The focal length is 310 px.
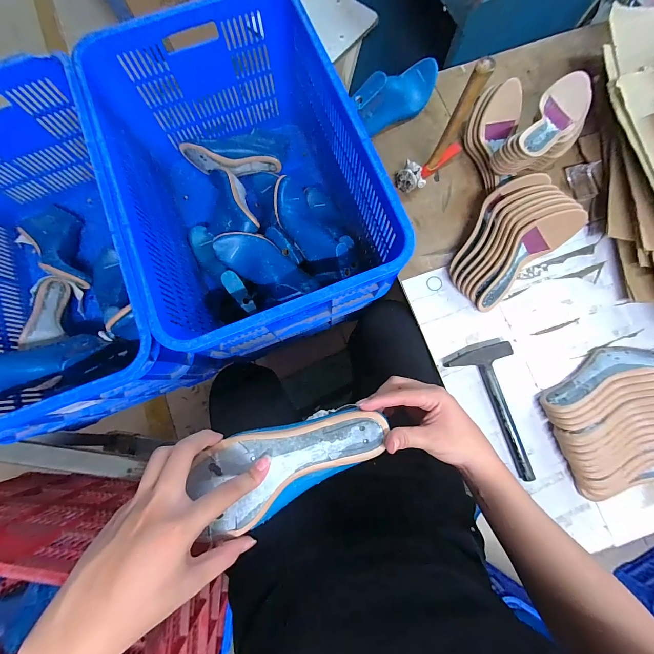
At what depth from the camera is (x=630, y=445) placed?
50.8 centimetres

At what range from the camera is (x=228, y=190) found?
71.2 centimetres

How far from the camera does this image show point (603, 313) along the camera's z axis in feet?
1.982

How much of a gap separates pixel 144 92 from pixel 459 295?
2.564 feet

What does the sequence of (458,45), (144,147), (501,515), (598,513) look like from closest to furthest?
(501,515), (598,513), (144,147), (458,45)

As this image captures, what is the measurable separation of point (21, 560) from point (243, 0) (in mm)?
1054

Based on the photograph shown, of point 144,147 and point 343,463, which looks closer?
point 343,463

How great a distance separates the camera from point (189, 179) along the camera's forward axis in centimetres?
85.0

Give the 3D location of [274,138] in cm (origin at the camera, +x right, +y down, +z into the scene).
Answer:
(-14.0, -50.2, 82.5)

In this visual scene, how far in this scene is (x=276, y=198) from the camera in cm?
66.5

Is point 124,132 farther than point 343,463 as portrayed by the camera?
Yes

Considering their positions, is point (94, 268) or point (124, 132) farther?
point (94, 268)

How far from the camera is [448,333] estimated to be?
0.592 metres

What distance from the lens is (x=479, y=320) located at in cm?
59.5

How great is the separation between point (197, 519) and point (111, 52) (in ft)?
2.619

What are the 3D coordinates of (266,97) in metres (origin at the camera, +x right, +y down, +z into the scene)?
(-0.154, -0.581, 0.784)

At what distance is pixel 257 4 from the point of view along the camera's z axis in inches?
23.56

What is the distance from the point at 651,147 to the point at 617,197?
85 mm

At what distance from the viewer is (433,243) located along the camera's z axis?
2.064ft

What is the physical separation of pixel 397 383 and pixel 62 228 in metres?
0.880

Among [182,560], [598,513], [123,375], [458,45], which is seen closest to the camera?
[182,560]

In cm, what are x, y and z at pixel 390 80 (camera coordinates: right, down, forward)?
(12.7, -49.6, 62.2)

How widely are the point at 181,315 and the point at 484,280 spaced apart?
0.561 meters
